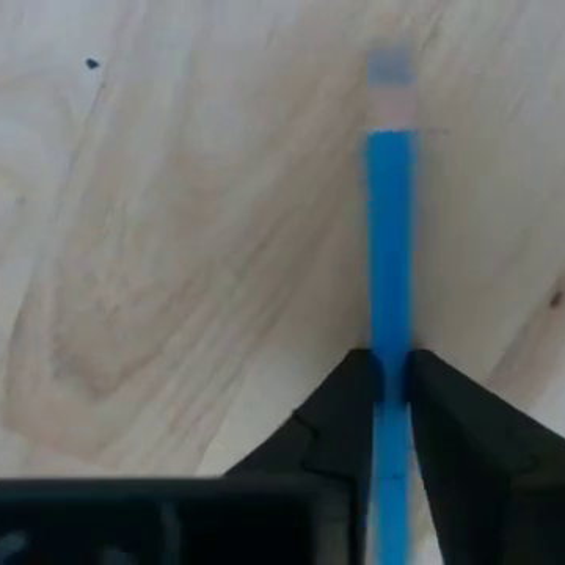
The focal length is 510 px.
Give the straight-line distance between the blue pencil at pixel (390, 65) and the tool tip. Reply in plain English.
Answer:
That's about 6.2 centimeters.
